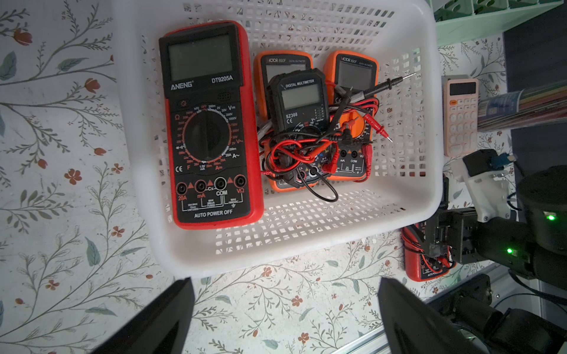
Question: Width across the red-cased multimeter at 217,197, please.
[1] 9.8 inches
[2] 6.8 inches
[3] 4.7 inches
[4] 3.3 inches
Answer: 4

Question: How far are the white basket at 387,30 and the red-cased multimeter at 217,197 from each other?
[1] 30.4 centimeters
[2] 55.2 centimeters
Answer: 1

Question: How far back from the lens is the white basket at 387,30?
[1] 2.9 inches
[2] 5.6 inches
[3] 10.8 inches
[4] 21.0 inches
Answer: 3

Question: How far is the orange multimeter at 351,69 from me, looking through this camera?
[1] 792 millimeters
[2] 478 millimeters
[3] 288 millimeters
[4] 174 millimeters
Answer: 3

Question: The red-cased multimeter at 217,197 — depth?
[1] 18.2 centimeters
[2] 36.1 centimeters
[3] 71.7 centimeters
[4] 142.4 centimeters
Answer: 1

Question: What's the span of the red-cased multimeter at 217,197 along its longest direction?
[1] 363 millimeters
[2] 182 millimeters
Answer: 2

